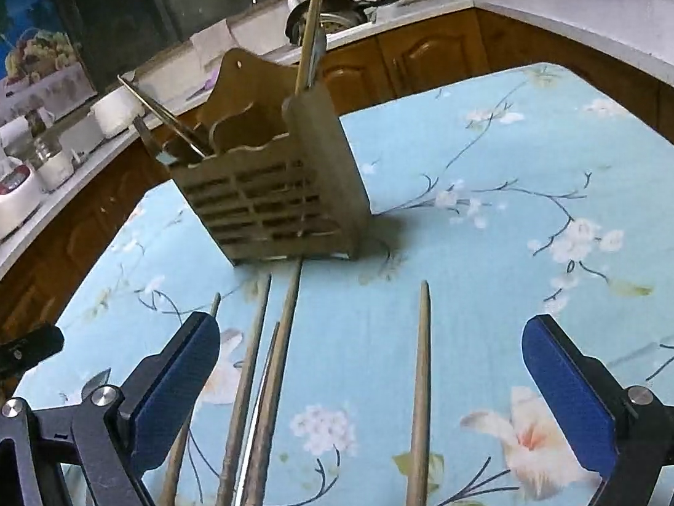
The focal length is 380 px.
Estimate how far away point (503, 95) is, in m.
0.438
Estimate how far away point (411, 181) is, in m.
0.350
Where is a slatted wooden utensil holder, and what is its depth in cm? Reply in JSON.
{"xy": [280, 186], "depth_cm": 26.6}
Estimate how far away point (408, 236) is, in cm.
28.8
